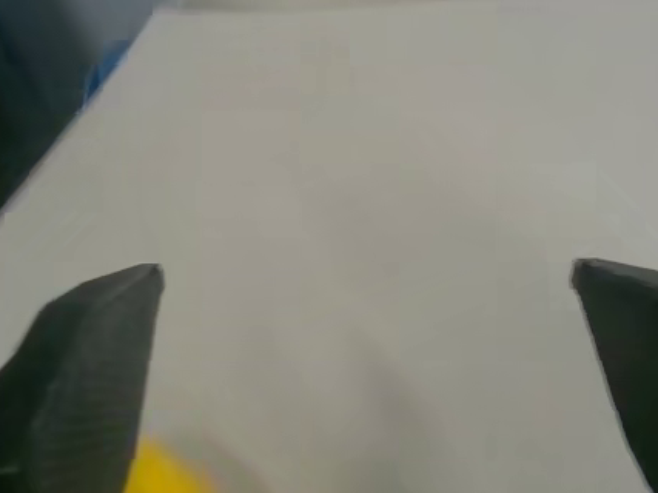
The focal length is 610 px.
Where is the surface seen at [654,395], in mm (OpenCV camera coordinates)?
(42, 19, 81)

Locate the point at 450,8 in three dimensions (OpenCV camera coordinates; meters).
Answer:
(0.061, -0.121, 0.309)

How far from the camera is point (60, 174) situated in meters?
0.269

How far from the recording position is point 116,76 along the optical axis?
32.2cm

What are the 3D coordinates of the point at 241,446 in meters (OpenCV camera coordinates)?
(-0.024, 0.053, 0.162)

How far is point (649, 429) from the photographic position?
0.082 meters

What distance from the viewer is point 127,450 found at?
78 mm

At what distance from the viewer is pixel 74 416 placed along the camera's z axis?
2.52 inches

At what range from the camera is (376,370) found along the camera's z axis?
169 mm

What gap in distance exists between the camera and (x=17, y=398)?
0.061 meters

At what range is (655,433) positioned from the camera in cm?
8.1

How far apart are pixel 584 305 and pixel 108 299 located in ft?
0.243

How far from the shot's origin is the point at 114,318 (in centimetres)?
7.8
